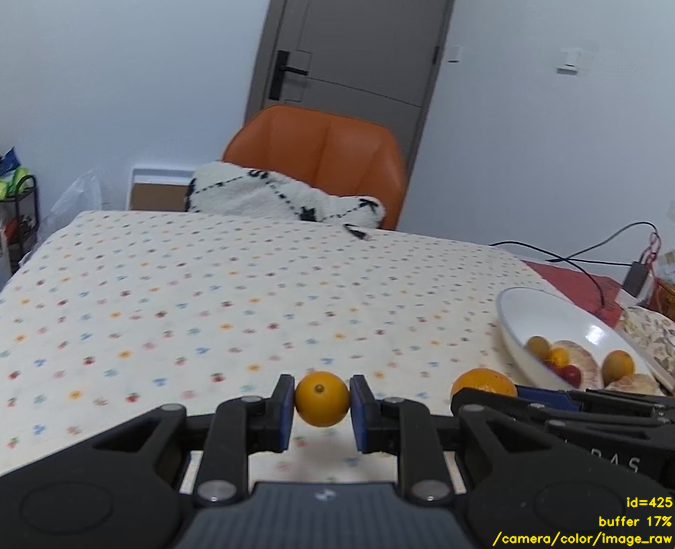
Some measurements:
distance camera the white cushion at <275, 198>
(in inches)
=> 32.1 inches
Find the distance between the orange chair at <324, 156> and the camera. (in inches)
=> 37.1 inches
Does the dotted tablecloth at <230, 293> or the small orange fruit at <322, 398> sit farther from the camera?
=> The dotted tablecloth
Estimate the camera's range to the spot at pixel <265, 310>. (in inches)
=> 11.6 inches
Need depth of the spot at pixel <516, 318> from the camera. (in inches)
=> 13.5 inches
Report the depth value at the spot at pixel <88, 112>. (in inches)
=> 47.8 inches
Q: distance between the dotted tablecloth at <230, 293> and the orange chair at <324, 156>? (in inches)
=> 28.4 inches
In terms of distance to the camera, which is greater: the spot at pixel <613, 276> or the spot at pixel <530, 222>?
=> The spot at pixel <530, 222>
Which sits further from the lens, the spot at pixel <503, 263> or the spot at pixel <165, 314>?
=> The spot at pixel <503, 263>
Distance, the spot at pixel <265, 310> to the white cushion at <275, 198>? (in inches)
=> 22.3 inches
